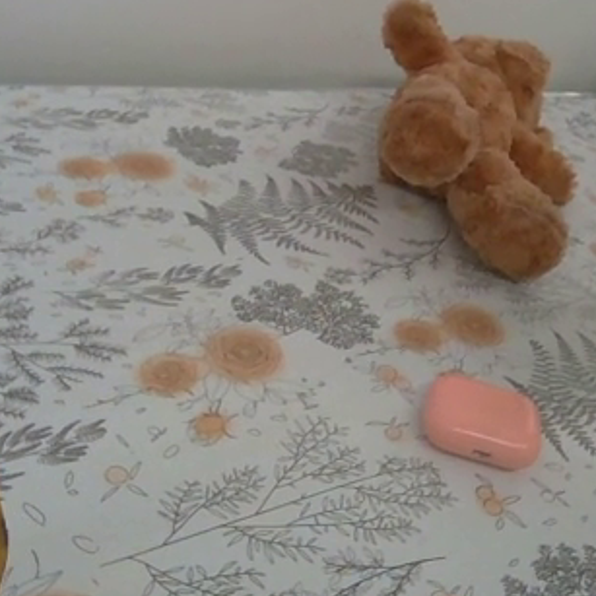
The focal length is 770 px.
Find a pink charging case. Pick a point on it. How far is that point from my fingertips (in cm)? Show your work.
Where the fingertips would meet: at (374, 506), depth ≈ 9.3 cm
Pink charging case: at (476, 420), depth ≈ 37.1 cm
Forward = object depth - fingertip depth = 37.1 - 9.3 = 27.8 cm
Right of the fingertips ≈ 5.5 cm
Down from the fingertips ≈ 6.2 cm
Straight-line distance = √(forward² + right² + down²) = √(27.8² + 5.5² + 6.2²) = 29.0 cm
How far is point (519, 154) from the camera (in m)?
0.625
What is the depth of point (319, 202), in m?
0.552
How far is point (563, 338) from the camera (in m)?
0.482
